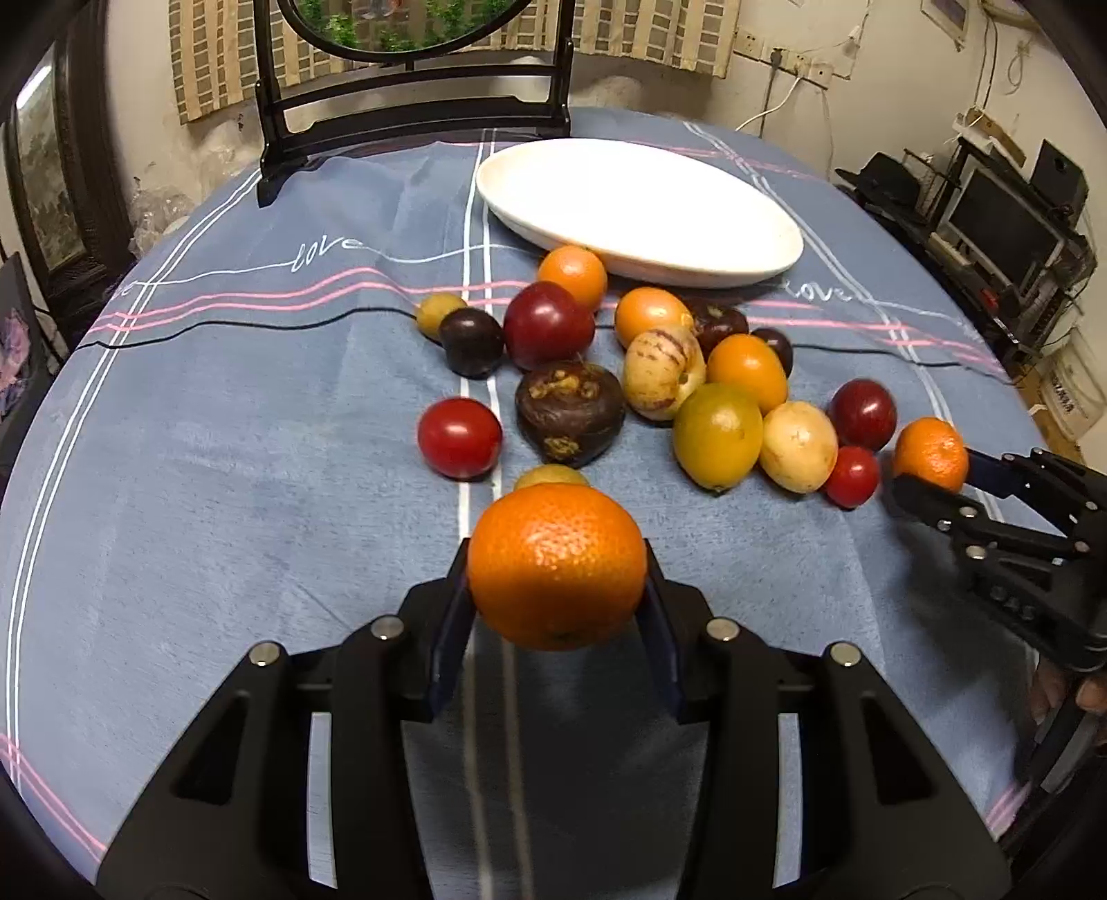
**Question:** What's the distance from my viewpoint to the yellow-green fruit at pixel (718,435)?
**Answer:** Approximately 5.9 inches.

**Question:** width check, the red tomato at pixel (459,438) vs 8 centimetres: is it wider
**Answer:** no

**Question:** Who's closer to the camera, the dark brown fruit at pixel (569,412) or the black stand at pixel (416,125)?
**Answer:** The dark brown fruit.

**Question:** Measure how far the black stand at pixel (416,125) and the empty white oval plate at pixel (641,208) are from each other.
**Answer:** Estimated: 11.4 inches.

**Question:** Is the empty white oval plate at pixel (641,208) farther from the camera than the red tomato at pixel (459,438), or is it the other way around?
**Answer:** The empty white oval plate lies farther out.

